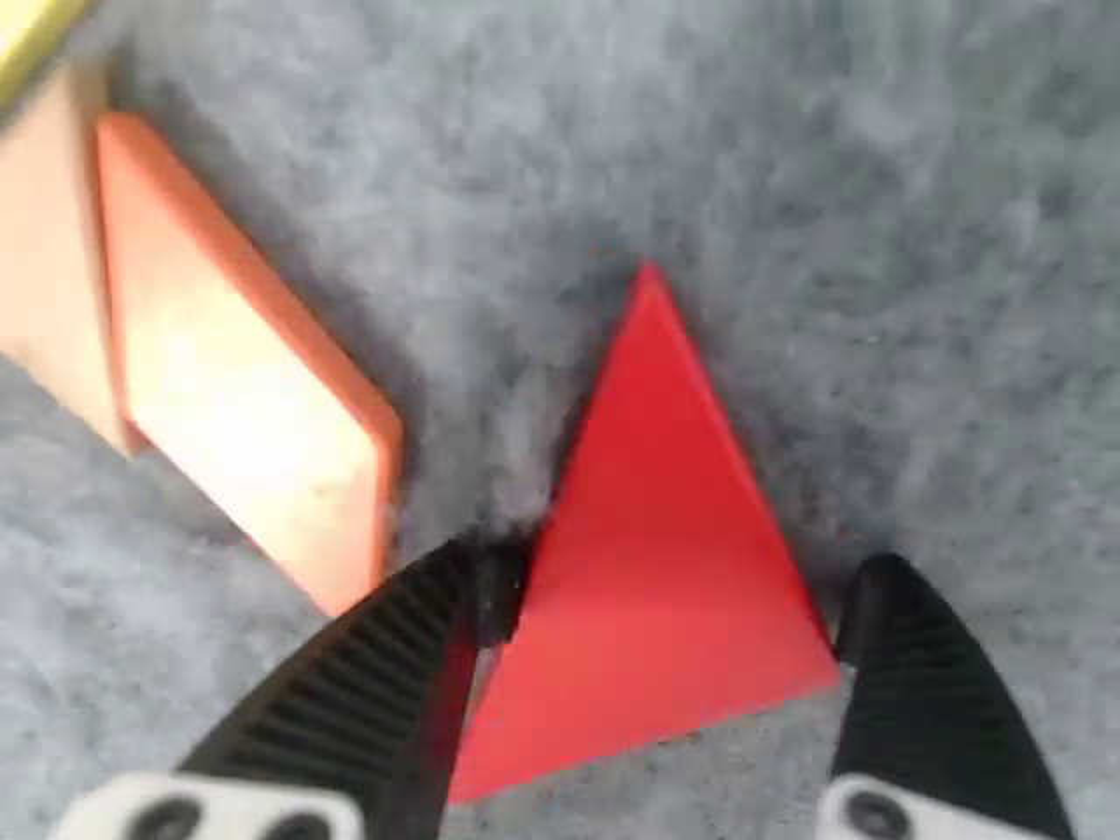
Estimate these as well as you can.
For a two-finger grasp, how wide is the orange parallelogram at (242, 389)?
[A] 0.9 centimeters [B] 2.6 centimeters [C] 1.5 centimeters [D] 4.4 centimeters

B

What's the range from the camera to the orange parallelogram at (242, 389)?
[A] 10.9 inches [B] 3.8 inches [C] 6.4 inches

B

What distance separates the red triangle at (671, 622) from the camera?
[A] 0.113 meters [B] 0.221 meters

A

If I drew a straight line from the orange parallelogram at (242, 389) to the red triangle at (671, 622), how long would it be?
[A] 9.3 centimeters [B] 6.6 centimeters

B

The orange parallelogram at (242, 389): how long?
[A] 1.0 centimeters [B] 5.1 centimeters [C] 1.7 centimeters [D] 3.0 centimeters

B

